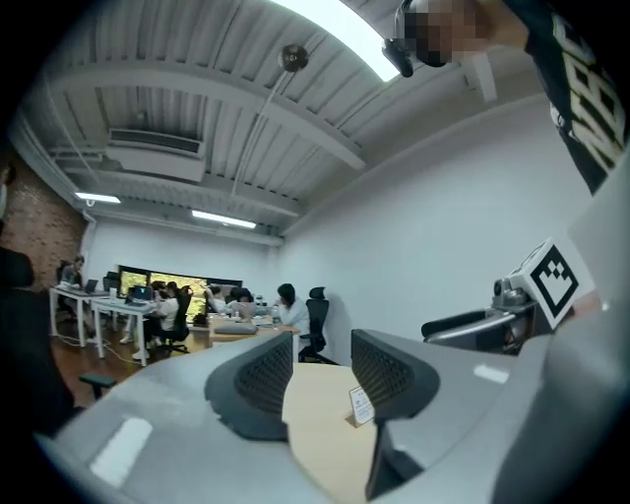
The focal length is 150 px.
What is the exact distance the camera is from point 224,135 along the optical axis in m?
1.353

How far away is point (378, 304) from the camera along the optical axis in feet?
4.818

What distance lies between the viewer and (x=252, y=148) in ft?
5.324

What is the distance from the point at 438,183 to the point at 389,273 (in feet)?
3.239

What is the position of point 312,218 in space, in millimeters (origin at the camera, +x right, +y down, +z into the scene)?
(-139, -731, 2719)

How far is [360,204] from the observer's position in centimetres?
182.0

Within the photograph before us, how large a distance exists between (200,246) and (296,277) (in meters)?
2.610

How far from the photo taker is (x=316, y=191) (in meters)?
2.480

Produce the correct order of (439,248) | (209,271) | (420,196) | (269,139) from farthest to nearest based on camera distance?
(209,271), (269,139), (420,196), (439,248)

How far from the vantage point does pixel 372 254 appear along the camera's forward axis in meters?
1.610

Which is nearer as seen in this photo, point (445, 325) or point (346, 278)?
point (445, 325)

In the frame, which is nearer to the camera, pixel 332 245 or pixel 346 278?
pixel 346 278

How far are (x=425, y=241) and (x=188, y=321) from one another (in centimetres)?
483.0

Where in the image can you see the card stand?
[359,404]

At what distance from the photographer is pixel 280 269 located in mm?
3638

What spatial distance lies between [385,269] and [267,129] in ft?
6.834

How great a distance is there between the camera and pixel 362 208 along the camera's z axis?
5.869 feet

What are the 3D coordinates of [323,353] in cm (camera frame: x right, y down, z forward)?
(5.0, 147.2, 203.6)
